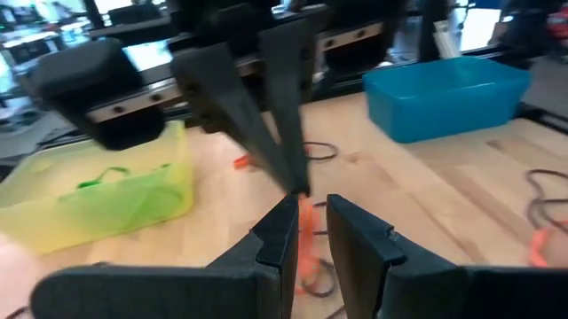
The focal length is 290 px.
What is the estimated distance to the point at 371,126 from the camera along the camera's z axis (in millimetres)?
438

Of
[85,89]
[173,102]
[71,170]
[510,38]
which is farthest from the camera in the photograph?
[510,38]

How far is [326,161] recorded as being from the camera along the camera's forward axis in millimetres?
371

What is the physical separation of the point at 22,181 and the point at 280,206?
1.200 feet

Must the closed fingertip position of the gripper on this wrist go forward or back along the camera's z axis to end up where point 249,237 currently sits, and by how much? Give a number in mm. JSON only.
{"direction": "back", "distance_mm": 38}

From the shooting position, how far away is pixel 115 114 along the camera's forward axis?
0.15 m

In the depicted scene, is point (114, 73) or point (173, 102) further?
point (173, 102)

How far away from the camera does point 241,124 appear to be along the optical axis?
131mm

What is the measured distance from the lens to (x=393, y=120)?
1.227ft

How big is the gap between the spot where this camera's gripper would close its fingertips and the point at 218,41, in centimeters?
9.8

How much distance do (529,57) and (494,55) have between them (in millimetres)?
76

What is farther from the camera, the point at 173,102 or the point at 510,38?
the point at 510,38

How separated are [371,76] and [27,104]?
4452mm

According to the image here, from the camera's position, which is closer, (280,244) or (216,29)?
(280,244)

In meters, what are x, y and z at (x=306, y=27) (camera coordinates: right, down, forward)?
(0.010, -0.064, 0.136)

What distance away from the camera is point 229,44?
5.84 inches

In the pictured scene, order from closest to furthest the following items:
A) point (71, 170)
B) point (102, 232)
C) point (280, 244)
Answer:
point (280, 244) < point (102, 232) < point (71, 170)

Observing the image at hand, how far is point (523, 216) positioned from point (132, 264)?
35.9 cm

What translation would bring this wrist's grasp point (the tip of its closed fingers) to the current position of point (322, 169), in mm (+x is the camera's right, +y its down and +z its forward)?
(34, -10, 247)

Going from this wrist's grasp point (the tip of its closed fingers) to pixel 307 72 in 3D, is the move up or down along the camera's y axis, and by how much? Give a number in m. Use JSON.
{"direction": "up", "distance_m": 0.068}

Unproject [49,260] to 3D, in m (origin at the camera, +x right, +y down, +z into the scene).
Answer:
(-0.238, 0.098, 0.285)

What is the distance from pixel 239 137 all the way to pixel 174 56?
4.9cm

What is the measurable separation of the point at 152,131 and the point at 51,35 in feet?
15.44

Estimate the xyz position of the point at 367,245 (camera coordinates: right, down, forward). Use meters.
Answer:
(0.019, 0.020, 0.067)

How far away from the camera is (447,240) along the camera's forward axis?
0.799 feet

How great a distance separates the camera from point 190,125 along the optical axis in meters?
0.52

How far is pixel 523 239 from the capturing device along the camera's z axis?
0.769ft
